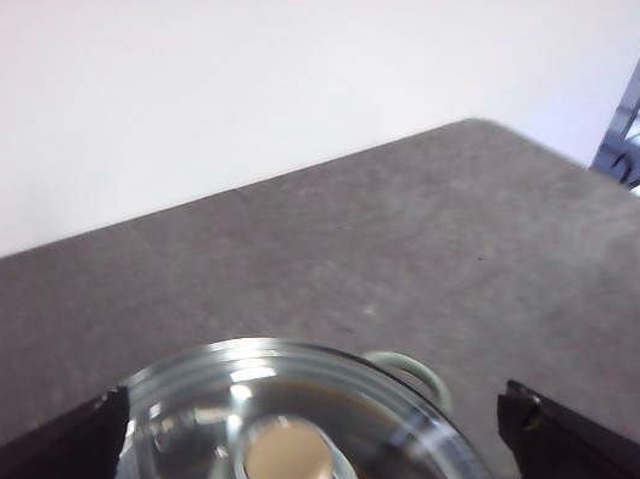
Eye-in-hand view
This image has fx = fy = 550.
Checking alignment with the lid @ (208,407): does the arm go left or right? Left
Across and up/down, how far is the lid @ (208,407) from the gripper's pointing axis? Left 6.8 cm, then down 12.0 cm
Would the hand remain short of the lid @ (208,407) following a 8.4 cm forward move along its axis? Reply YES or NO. YES
